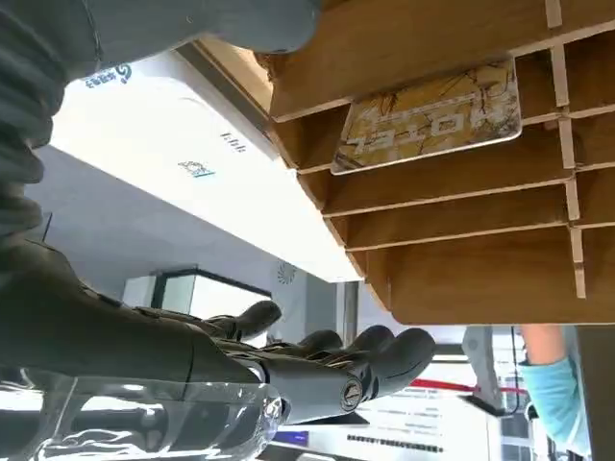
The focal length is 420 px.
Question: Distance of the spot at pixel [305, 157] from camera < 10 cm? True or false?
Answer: False

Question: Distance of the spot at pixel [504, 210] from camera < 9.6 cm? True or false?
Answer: False

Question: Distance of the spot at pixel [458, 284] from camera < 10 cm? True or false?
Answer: False

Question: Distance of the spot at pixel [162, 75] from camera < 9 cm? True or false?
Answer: False

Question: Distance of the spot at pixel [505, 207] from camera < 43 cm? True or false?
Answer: True

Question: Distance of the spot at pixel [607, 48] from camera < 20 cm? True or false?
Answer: True

